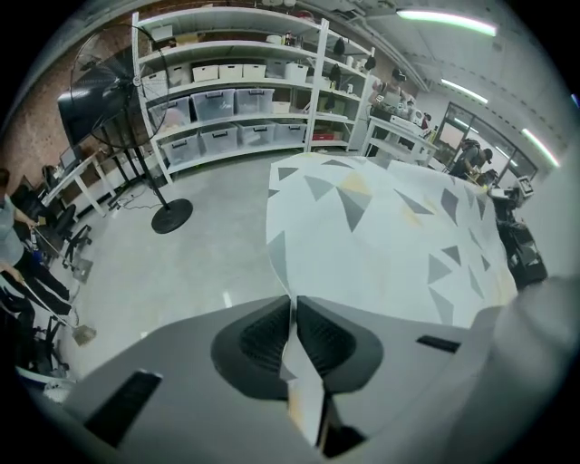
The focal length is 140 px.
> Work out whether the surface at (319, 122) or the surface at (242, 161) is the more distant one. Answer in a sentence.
In terms of distance to the camera, between the surface at (319, 122) and the surface at (242, 161) the larger belongs to the surface at (319, 122).
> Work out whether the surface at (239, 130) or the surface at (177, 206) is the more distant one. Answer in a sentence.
In terms of distance to the camera, between the surface at (239, 130) and the surface at (177, 206) the larger belongs to the surface at (239, 130).
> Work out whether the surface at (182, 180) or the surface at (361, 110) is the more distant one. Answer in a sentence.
In terms of distance to the camera, between the surface at (182, 180) and the surface at (361, 110) the larger belongs to the surface at (361, 110).
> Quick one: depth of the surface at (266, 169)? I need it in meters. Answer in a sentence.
Seen from the camera, the surface at (266, 169) lies at a depth of 1.56 metres.
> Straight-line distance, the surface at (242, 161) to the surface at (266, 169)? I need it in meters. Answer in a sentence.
The surface at (242, 161) and the surface at (266, 169) sit about 0.40 metres from each other.
